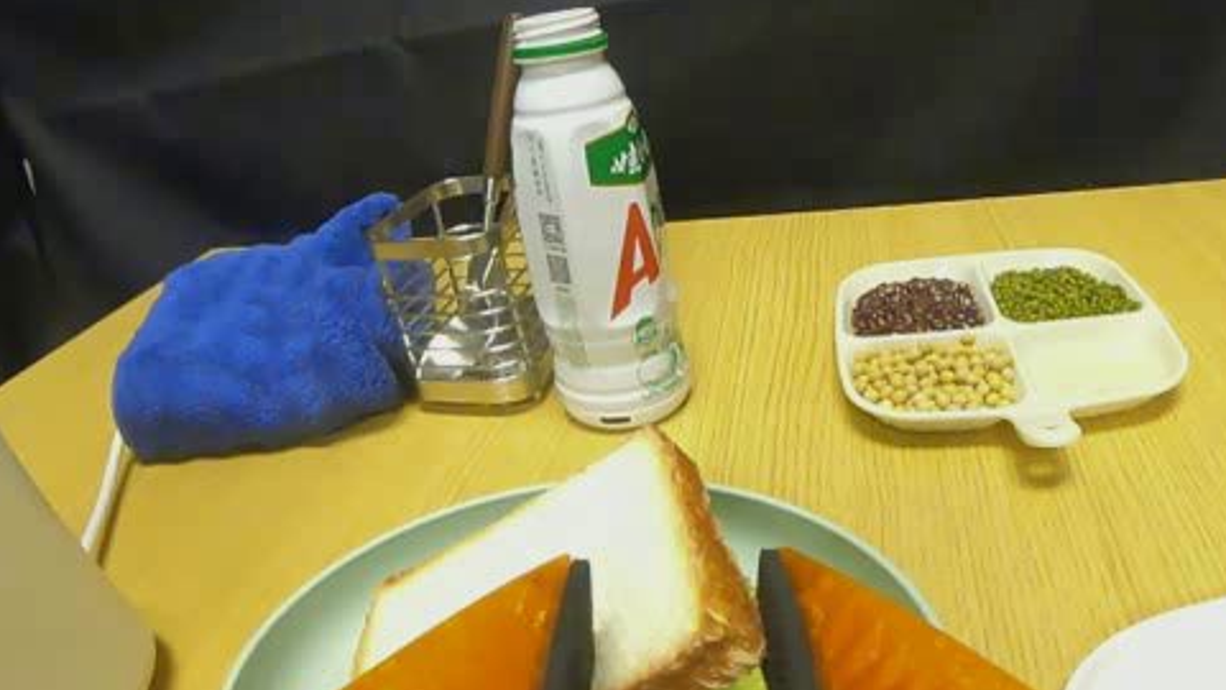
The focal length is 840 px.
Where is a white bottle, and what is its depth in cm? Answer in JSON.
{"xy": [591, 221], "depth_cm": 34.5}
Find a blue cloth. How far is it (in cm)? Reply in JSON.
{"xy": [261, 333], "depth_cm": 39.4}
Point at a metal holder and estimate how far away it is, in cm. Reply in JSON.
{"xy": [461, 295], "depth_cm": 40.8}
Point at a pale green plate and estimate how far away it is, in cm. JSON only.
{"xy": [289, 660], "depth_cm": 20.9}
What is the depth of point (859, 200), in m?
0.70
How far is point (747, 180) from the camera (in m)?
0.70
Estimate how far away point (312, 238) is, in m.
0.47
